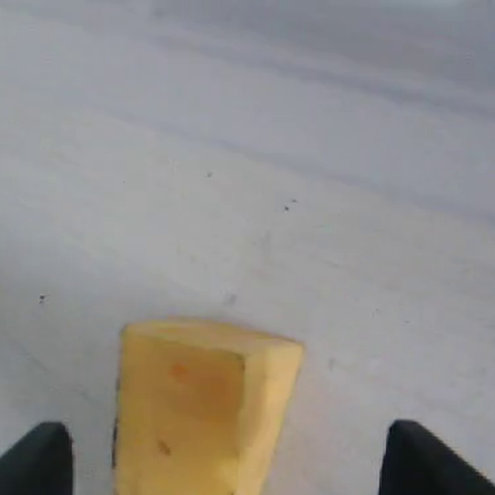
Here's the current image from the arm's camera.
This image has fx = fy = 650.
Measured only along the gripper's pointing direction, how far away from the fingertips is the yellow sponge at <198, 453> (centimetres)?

Around 2.8 cm forward.

